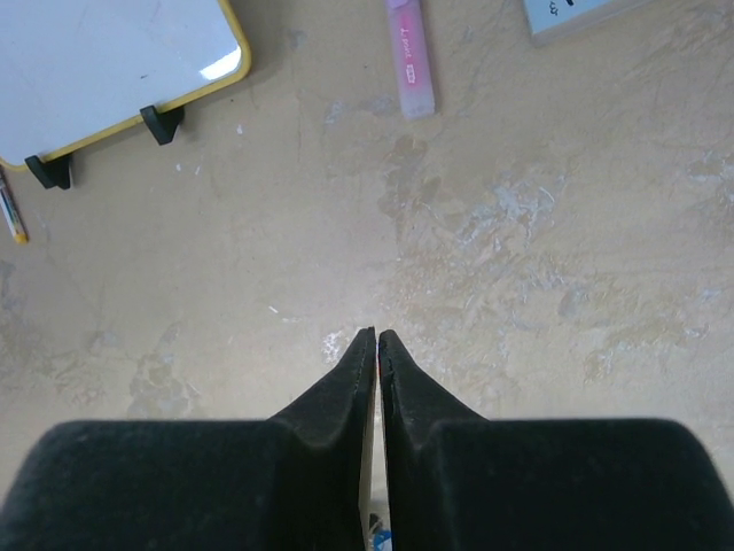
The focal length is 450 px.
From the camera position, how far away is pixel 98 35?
13.45 inches

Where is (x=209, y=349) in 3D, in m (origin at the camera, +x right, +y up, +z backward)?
(-0.146, -0.060, -0.396)

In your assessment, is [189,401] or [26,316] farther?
[26,316]

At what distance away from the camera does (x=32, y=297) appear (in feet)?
1.57

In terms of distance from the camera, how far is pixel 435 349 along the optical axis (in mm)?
322

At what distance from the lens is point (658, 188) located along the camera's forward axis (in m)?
0.27

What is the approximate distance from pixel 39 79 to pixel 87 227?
135 mm

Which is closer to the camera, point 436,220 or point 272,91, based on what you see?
point 436,220

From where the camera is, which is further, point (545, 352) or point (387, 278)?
point (387, 278)

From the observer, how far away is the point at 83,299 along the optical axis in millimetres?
451

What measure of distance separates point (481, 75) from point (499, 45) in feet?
0.07

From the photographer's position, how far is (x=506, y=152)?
297 mm

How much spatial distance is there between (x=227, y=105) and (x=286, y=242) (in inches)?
5.06

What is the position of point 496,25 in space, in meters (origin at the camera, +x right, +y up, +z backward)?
(0.080, 0.169, -0.295)

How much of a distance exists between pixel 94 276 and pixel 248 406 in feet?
0.70

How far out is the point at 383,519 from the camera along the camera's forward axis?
34.4 centimetres

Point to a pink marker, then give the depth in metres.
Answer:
(410, 59), 0.302 metres

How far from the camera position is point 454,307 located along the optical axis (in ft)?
1.03
